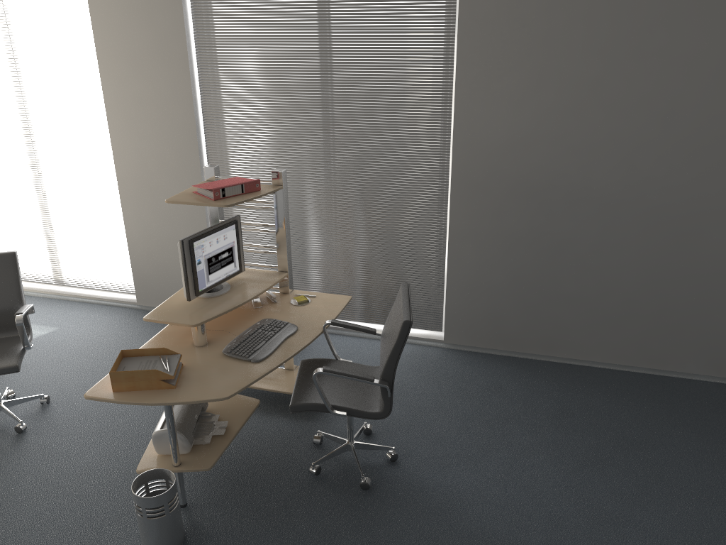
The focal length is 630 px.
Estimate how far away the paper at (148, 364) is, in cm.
323.0
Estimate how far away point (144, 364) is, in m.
3.193
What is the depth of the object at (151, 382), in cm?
324.5
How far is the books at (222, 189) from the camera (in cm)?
379.8
